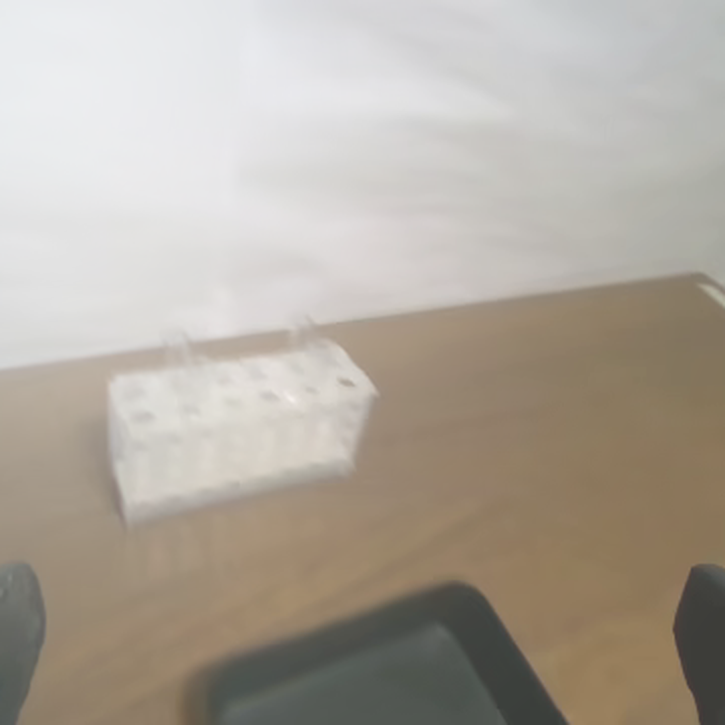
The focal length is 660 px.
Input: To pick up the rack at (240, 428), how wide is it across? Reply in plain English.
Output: The rack at (240, 428): about 106 millimeters.
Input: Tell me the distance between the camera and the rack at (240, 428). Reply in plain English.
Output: About 453 millimeters.
